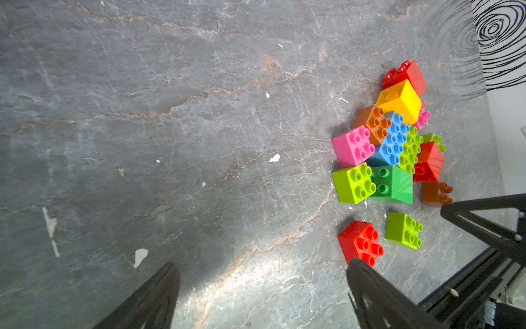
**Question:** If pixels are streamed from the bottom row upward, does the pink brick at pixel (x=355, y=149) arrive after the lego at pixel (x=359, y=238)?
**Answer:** Yes

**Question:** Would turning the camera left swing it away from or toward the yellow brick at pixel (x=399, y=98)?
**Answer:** Away from

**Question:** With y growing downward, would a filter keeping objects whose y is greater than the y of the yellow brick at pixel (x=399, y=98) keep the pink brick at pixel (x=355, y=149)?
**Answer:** Yes

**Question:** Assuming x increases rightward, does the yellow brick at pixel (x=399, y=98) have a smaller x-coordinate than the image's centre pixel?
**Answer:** No

